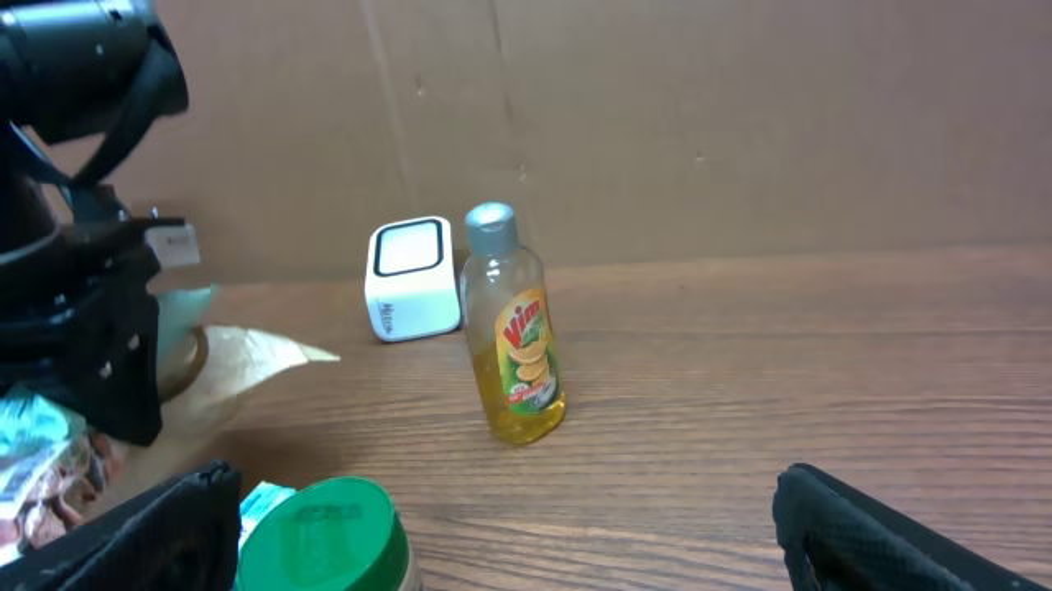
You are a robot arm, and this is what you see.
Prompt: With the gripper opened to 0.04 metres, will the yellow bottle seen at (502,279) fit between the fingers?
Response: No

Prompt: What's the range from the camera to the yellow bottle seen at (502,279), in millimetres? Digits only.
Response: 330

